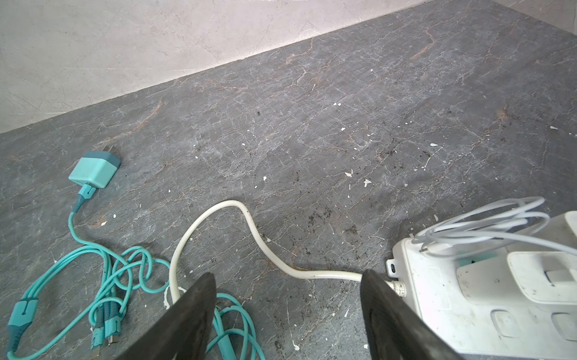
Roughly how far is the point at [307, 221] from the point at [190, 191] in the actual scene?
1: 8.1 centimeters 2: 16.5 centimeters
=> 2
Roughly how far is the point at [159, 146] from the point at [297, 47] in the actual scene?
1: 18.2 centimeters 2: 33.6 centimeters
=> 2
Roughly how far is the point at [358, 134] from the point at [337, 280] in the actual scene?
1: 19.2 centimeters 2: 12.9 centimeters
=> 1
Guess how far the point at [358, 134] is from the lens.
1: 17.5 centimeters 2: 10.1 centimeters 3: 30.2 centimeters
=> 3
As seen in the photo, which lies farther from the camera: the point at [307, 221] or the point at [159, 146]?
1: the point at [159, 146] 2: the point at [307, 221]
=> 1
